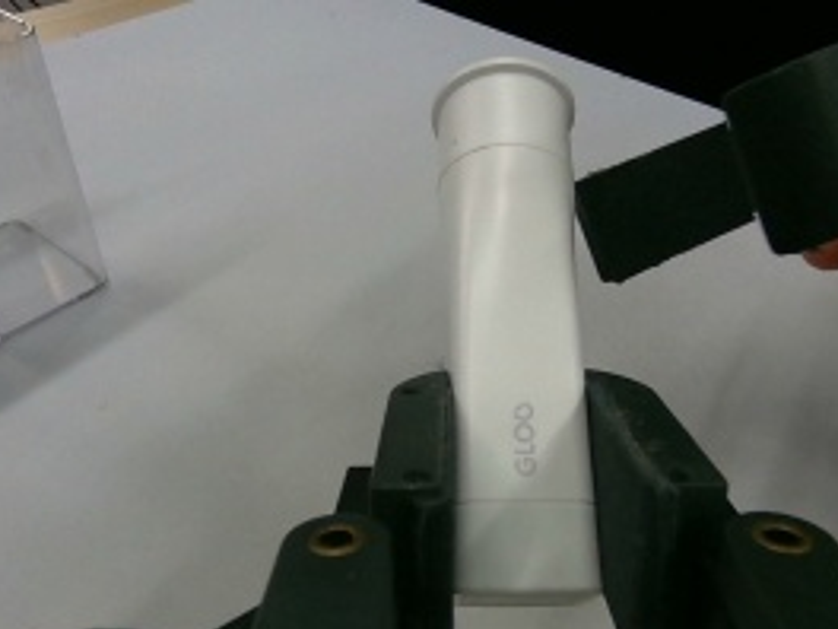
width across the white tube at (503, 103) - 16 mm
